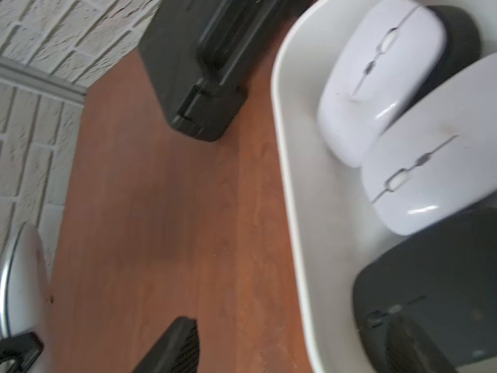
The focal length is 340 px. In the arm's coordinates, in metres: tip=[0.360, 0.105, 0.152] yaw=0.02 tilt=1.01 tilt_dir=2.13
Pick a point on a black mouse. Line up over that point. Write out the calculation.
Black mouse: at (463, 288)
Spot straight below the gripper: (295, 336)
Offset right in the picture ≈ 0.024 m
Offset up in the picture ≈ 0.011 m
Picture right, in the arm's axes = (cos(yaw), sin(yaw)) = (cos(0.02), sin(0.02)) = (1.000, 0.020)
Picture up, in the arm's axes = (-sin(yaw), cos(yaw)) = (-0.020, 1.000)
Move = offset right * picture right + offset up * picture up = 0.024 * (1.000, 0.020) + 0.011 * (-0.020, 1.000) = (0.024, 0.011) m
Goal = tip + move = (0.360, 0.105) + (0.024, 0.011) = (0.384, 0.116) m
Length of the move = sqrt(0.024^2 + 0.011^2) = 0.026 m
Lined up to begin with (within 0.02 m)? 0.026 >= 0.02, so no
